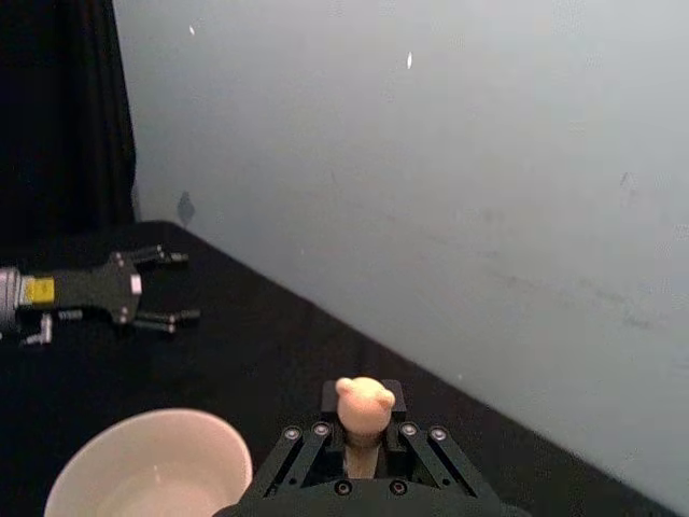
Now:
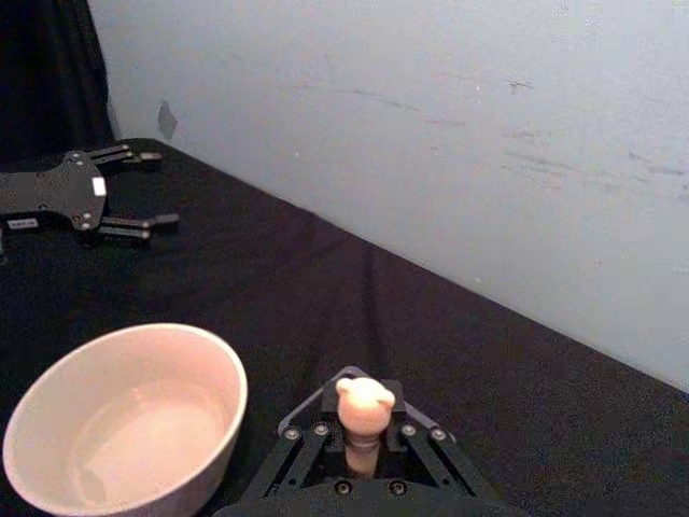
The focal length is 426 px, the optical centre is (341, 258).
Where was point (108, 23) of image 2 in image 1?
[144, 123]
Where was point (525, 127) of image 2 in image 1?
[499, 249]
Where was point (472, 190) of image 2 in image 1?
[455, 296]
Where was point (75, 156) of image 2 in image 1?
[118, 256]
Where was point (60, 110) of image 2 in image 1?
[90, 192]
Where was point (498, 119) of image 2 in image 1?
[477, 240]
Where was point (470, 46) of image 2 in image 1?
[453, 181]
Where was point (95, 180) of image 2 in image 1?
[133, 278]
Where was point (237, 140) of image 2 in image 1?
[249, 232]
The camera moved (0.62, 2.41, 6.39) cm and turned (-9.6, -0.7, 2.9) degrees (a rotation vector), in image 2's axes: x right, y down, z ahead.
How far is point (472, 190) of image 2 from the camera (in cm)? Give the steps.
In image 1: (455, 296)
Lens distortion: small
Without the rotation = (455, 296) rotated by (9.6, 0.7, -2.9) degrees = (461, 219)
Parallax in y = 219 - 190 = 29 px
Pixels from centre = 219 - 258 = -39 px
Depth = (focal length · move down - pixels from centre · move ahead) / parallax = (426 · 2.41 - (-39) · 6.39) / 29 = (1026.66 - (-249.21)) / 29 = 1275.87 / 29 = 44.0 cm
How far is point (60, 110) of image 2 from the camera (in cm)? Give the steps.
In image 1: (90, 192)
Lens distortion: small
Without the rotation = (90, 192) rotated by (9.6, 0.7, -2.9) degrees = (83, 130)
Parallax in x = 83 - 60 = 23 px
Pixels from centre = 83 - 341 = -258 px
Depth = (focal length · move right - pixels from centre · move ahead) / parallax = (426 · 0.62 - (-258) · 6.39) / 23 = (264.12 - (-1648.62)) / 23 = 1912.74 / 23 = 83.2 cm
